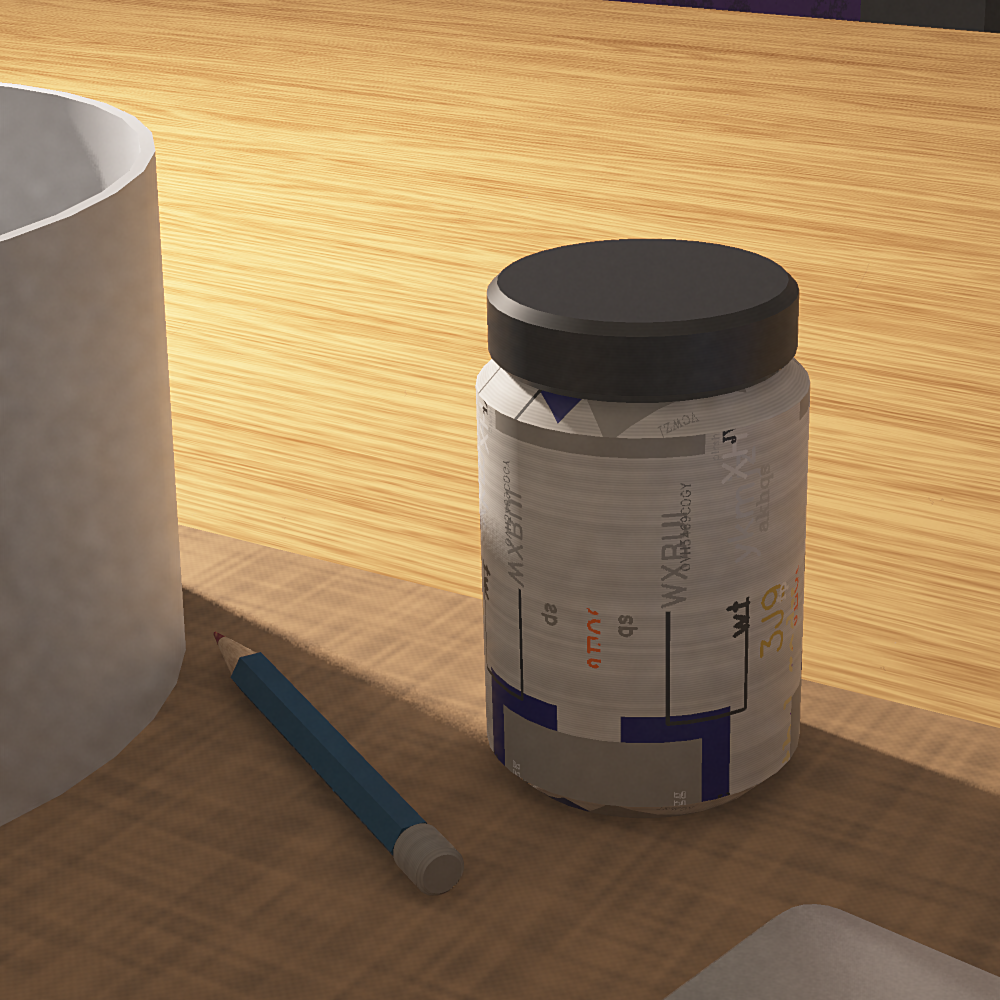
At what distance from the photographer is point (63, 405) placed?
0.412 meters

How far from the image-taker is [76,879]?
40.5 cm

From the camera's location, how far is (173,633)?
0.474m

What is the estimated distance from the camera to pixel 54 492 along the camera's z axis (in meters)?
0.414

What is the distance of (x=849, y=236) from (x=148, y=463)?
414 mm

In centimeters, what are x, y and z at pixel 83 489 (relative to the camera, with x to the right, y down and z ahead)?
(-8.1, -0.2, 42.2)

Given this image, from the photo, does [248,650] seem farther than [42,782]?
Yes

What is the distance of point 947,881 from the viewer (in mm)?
397

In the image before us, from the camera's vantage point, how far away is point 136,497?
44.2cm

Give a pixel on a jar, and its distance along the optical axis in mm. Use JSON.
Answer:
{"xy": [643, 523], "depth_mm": 390}

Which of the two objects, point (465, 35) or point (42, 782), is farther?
point (465, 35)

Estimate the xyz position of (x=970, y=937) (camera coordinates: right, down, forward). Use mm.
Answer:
(82, 77, 380)

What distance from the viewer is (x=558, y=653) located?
406 millimetres

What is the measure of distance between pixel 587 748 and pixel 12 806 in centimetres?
11.4

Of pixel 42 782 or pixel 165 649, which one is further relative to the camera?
pixel 165 649

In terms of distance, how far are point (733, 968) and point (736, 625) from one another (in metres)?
0.073

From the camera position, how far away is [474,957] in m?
0.378

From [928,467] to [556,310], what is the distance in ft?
0.743
